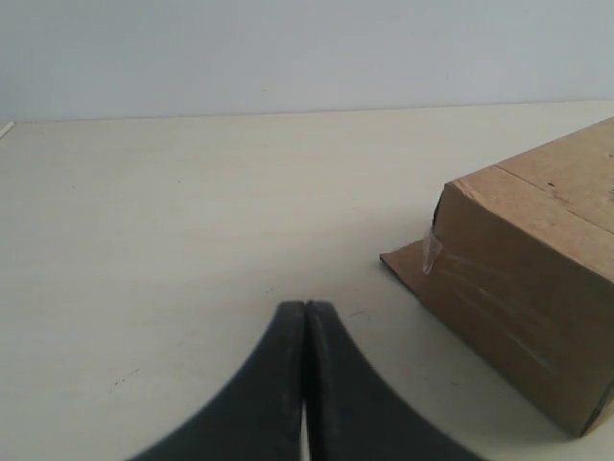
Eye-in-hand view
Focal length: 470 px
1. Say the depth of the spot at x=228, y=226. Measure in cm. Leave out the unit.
45.6
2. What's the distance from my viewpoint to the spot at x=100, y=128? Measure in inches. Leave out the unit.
25.6
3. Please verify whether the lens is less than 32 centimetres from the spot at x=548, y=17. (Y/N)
N.
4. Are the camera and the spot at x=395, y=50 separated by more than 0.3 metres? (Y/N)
Y.
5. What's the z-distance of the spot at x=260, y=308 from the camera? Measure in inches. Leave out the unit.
14.4
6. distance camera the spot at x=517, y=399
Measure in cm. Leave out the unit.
29.7
